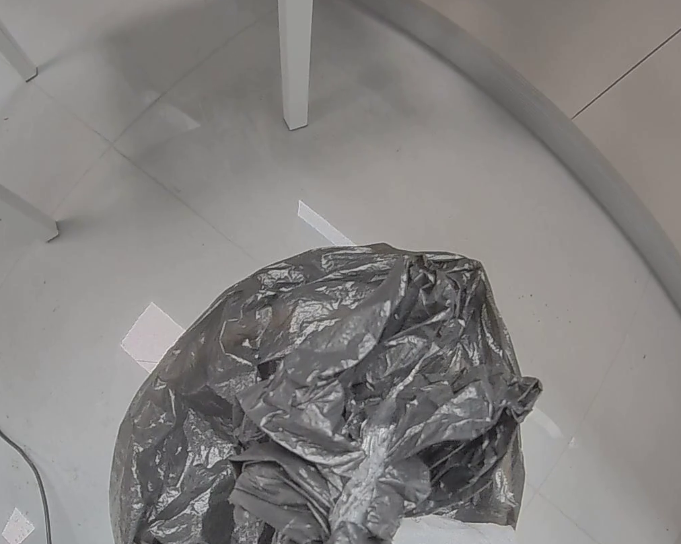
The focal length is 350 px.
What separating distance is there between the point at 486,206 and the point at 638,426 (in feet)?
1.536

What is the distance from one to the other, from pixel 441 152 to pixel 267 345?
0.449 metres

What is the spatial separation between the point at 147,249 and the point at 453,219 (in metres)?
0.409

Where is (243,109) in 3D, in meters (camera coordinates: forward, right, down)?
(0.476, -0.135, -0.235)

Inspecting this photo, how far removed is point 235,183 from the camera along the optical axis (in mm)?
448

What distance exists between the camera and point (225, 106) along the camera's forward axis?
0.474 metres

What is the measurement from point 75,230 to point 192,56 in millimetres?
317

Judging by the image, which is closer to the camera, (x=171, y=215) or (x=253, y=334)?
(x=253, y=334)

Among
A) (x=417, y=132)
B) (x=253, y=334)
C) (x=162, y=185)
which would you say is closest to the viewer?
(x=253, y=334)

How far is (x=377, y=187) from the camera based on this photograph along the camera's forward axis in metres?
0.474

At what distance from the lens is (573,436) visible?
1.421ft

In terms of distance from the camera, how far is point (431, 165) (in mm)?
495

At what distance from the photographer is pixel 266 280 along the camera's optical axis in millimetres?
169

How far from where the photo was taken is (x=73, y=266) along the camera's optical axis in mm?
392

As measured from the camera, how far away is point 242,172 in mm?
453

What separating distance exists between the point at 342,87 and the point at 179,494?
542mm

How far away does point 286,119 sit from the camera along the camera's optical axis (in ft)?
1.525

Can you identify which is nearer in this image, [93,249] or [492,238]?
[93,249]

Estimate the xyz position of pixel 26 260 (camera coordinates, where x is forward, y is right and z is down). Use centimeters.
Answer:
(38.3, -43.4, -3.5)

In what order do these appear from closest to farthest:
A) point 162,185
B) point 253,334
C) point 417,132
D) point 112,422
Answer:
point 253,334 < point 112,422 < point 162,185 < point 417,132

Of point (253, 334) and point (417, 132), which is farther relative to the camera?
point (417, 132)

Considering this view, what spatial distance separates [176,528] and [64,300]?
40.3cm

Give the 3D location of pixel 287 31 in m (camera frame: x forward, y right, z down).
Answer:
(0.315, -0.050, -0.240)
